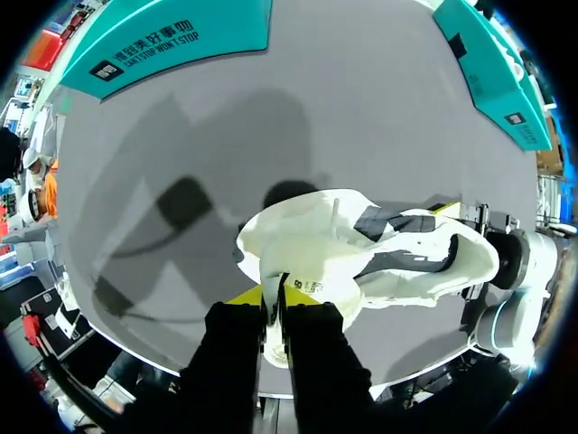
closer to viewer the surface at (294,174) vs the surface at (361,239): the surface at (361,239)
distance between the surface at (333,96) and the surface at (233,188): 17 cm
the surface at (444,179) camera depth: 20 cm
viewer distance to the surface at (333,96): 20 cm
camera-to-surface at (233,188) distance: 22 cm
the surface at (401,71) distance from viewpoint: 18 cm
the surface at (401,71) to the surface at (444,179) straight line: 18 cm
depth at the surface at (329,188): 21 cm
